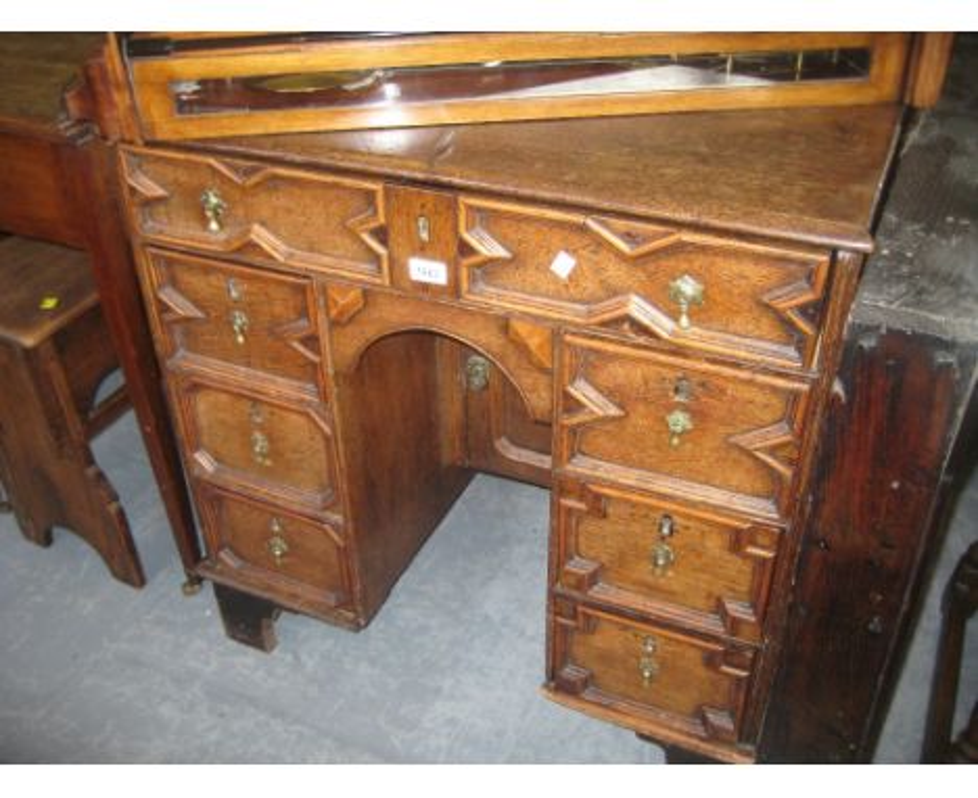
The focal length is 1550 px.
For this image, determine the depth of the short drawer near x=644, y=280.
(a) 15 feet
(b) 6 feet
(c) 4 feet
(d) 9 feet
b

Tell me the width of the dark wooden cabinet near x=517, y=372 in the real world.
(a) 5 feet
(b) 3 feet
b

Is the width of the brass hardware near x=663, y=548 above 0.19 feet?
(a) Yes
(b) No
b

distance from camera to the dark wooden cabinet near x=517, y=372?
(a) 6 feet
(b) 1 foot
(c) 13 feet
(d) 3 feet
a

Roughly how long would you say the glass pane is?
(a) 2 feet
(b) 3 feet
(c) 4 feet
b

Which object is bigger overall: the short drawer near x=644, y=280 or the brass hardware near x=663, y=548?
(a) the short drawer
(b) the brass hardware
a

Measure how far the brass hardware near x=663, y=548 and the glass pane near x=521, y=80 are from each other. In feet, please. Roughly is fine.
2 feet

If I'm looking through this camera, how far away is the glass pane?
(a) 25 feet
(b) 6 feet
(c) 12 feet
(d) 3 feet
b

